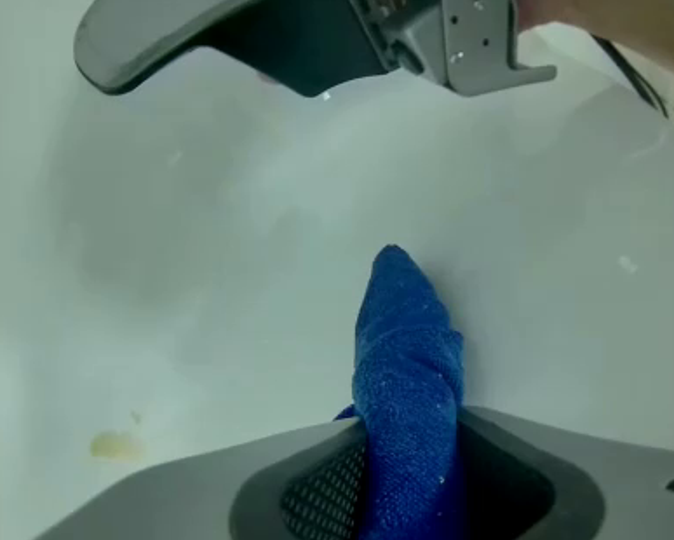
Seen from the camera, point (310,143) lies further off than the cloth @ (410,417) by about 12.3 centimeters.
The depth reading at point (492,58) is 7.9 centimeters.
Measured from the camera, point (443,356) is 9.2 centimeters away.
